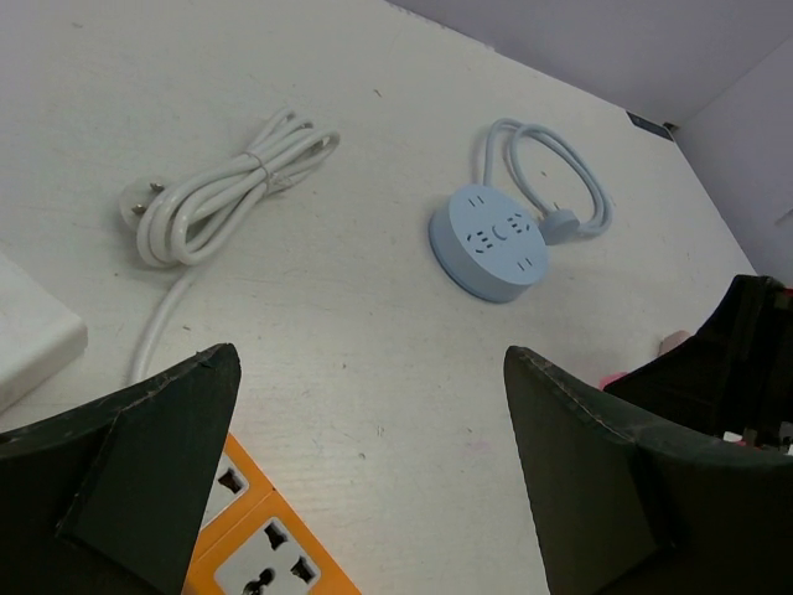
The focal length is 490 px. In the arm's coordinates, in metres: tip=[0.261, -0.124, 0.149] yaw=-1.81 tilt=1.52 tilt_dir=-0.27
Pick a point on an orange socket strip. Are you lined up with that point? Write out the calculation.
Orange socket strip: pixel (260, 505)
Where the gripper would land if it went straight down: (250, 472)
Offset right in the picture ≈ 0.000 m
Offset up in the picture ≈ -0.022 m
Picture right, in the arm's axes = (cos(yaw), sin(yaw)) = (cos(-1.81), sin(-1.81)) = (-0.237, -0.972)
Picture up, in the arm's axes = (-sin(yaw), cos(yaw)) = (0.972, -0.237)
Move = offset right × picture right + offset up × picture up = 0.000 × (-0.237, -0.972) + (-0.022) × (0.972, -0.237) = (-0.021, 0.005) m
Goal = tip + move = (0.261, -0.124) + (-0.021, 0.005) = (0.240, -0.119) m
Distance to move = √((-0.021)² + 0.005²) = 0.022 m
Lined up (within 0.02 m)? 0.022 ≥ 0.02, so no
